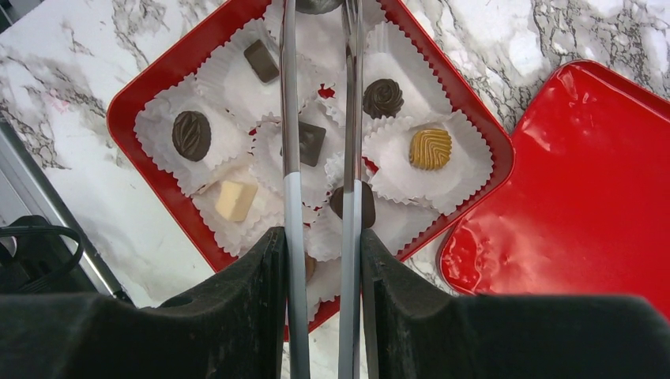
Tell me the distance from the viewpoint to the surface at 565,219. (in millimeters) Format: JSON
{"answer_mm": 244}
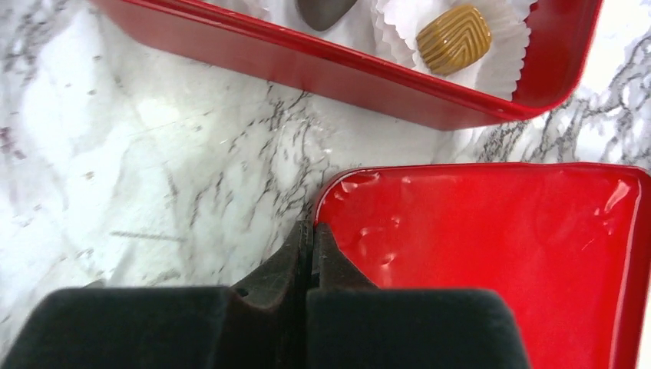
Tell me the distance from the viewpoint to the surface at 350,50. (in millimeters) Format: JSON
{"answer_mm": 104}
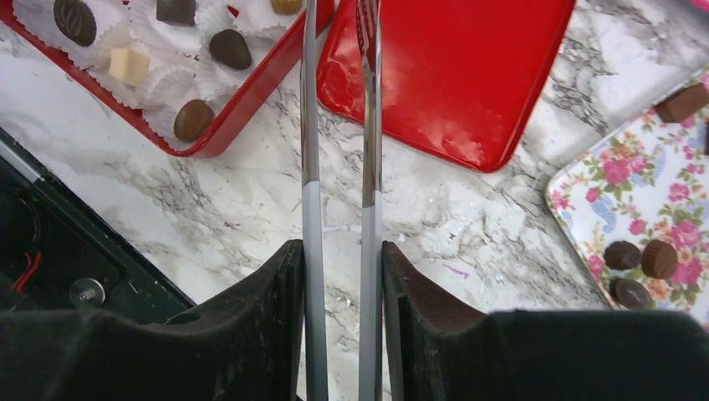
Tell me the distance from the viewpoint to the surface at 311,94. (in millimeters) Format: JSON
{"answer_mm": 142}
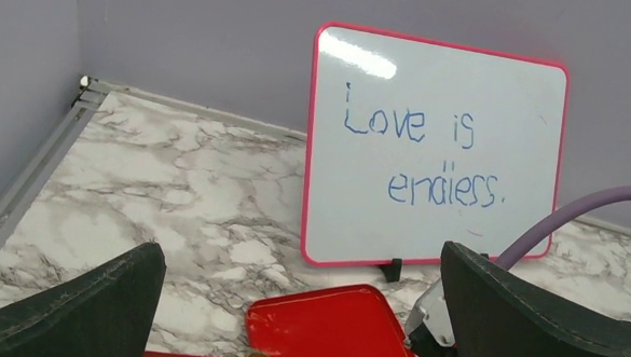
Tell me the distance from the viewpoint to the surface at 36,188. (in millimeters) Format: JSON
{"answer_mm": 572}
